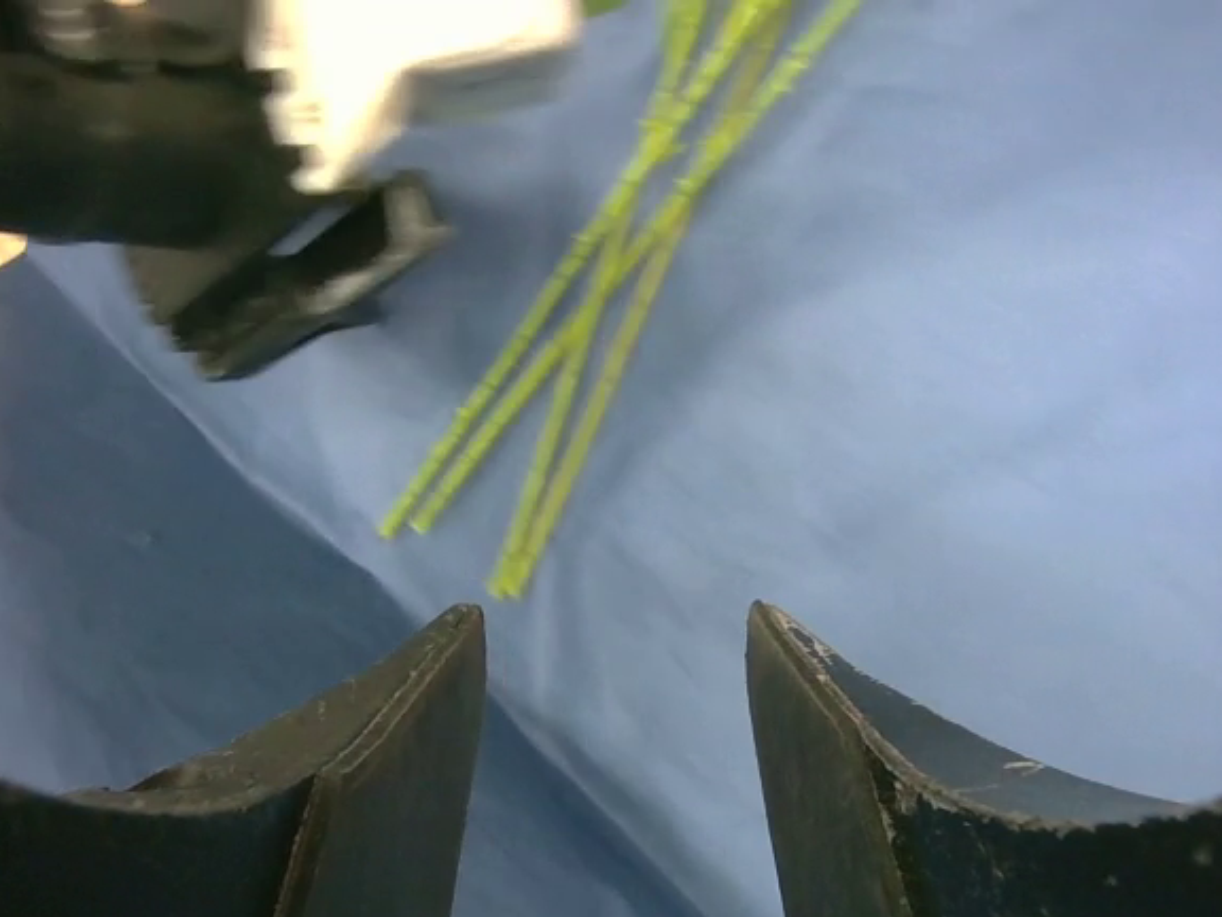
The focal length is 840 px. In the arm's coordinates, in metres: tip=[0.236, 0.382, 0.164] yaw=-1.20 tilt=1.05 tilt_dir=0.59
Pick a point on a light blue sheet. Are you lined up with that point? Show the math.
Light blue sheet: at (951, 398)
Where the gripper would land if lowered vertically: (769, 628)
Error right in the image ≈ 0.063 m
Error up in the image ≈ 0.075 m
Image right, in the arm's axes = (cos(yaw), sin(yaw)) = (cos(-1.20), sin(-1.20)) = (0.362, -0.932)
Image up, in the arm's axes = (-sin(yaw), cos(yaw)) = (0.932, 0.362)
Move = error right · image right + error up · image up = 0.063 · (0.362, -0.932) + 0.075 · (0.932, 0.362) = (0.093, -0.032) m
Goal = tip + move = (0.236, 0.382) + (0.093, -0.032) = (0.329, 0.350) m
Length of the move = √(0.093² + (-0.032)²) = 0.098 m
Lined up (within 0.02 m)? 0.098 ≥ 0.02, so no
